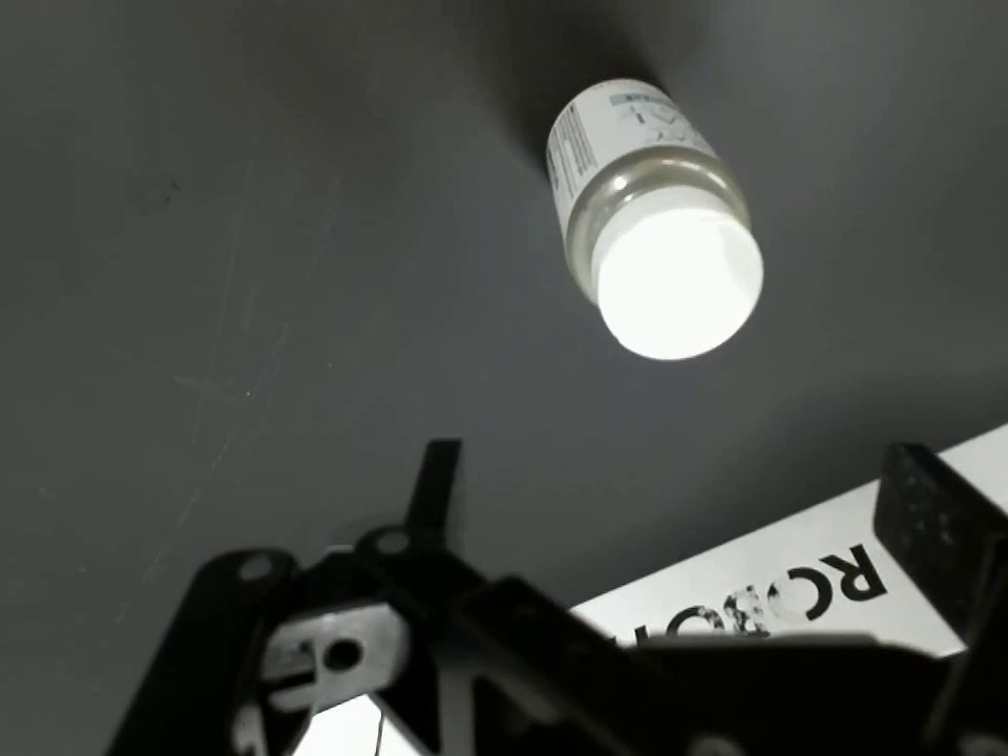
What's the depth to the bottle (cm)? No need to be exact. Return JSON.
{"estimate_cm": 18}

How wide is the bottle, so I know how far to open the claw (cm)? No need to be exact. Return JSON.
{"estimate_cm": 5}

